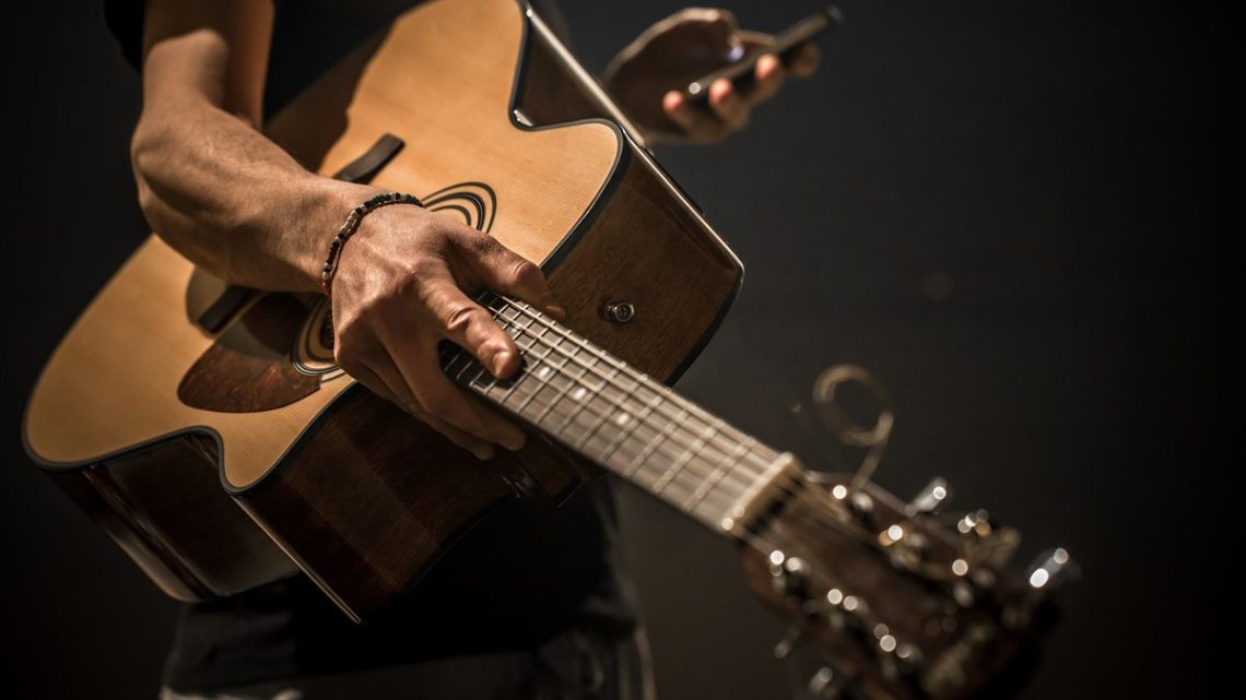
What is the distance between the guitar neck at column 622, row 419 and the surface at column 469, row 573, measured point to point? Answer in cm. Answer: Approximately 45.0 cm
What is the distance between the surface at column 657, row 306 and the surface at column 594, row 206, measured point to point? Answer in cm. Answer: Approximately 10.5 cm
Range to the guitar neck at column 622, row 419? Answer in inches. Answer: Approximately 31.0 in
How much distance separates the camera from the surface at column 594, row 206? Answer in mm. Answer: Approximately 915 mm
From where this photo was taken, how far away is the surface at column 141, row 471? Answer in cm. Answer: Approximately 116.1 cm
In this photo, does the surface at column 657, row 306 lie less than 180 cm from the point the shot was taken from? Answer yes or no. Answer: Yes
